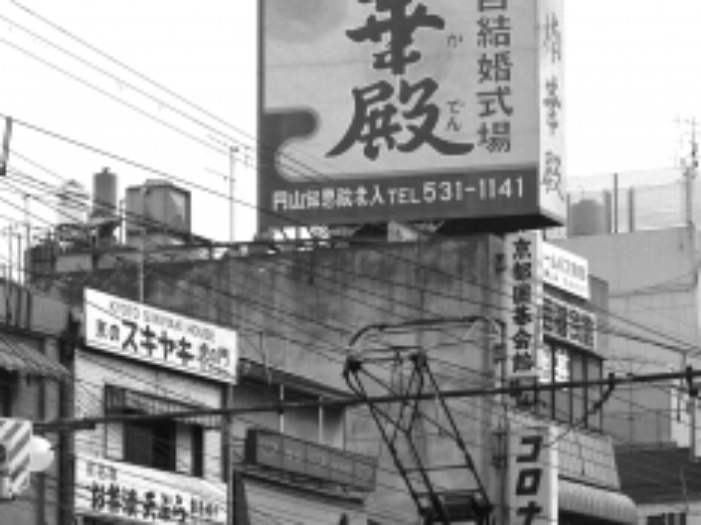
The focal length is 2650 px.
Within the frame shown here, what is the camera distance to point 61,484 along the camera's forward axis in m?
45.5

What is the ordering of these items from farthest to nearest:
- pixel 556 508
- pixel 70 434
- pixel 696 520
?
pixel 696 520, pixel 556 508, pixel 70 434

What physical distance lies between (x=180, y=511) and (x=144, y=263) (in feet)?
52.6

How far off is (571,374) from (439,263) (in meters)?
6.32

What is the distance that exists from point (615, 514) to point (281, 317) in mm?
9253

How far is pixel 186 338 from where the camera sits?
49427 mm

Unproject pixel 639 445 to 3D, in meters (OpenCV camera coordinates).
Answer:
(8.24, 5.22, 75.15)

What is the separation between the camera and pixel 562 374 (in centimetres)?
6487

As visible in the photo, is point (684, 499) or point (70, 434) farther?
point (684, 499)

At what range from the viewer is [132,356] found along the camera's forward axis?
157 feet

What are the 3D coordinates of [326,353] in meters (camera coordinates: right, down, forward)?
(-0.56, 2.12, 61.93)

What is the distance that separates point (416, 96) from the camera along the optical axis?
196 ft

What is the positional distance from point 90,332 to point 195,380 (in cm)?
361

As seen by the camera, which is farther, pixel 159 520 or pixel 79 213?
pixel 79 213

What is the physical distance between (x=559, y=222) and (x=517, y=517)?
8.26m

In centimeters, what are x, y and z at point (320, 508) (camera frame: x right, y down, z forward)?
(-61, 494, 5323)

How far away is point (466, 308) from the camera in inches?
2383

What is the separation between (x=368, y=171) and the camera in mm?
60523

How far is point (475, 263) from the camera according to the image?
2386 inches

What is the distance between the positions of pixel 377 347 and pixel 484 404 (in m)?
3.51

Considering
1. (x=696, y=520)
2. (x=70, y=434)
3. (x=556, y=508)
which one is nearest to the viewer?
(x=70, y=434)

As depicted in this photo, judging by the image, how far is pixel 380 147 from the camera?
6019cm
